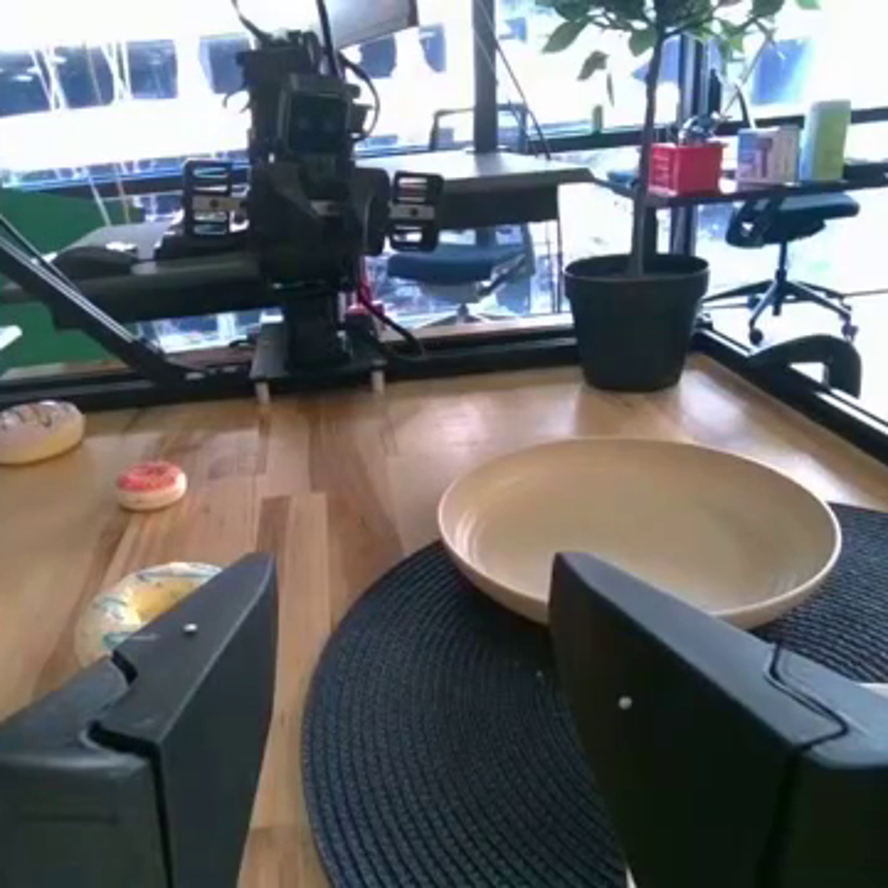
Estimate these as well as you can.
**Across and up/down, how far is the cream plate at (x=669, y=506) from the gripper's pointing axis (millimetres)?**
171 to the right and 140 down

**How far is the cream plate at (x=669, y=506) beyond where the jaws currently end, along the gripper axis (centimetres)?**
32.4

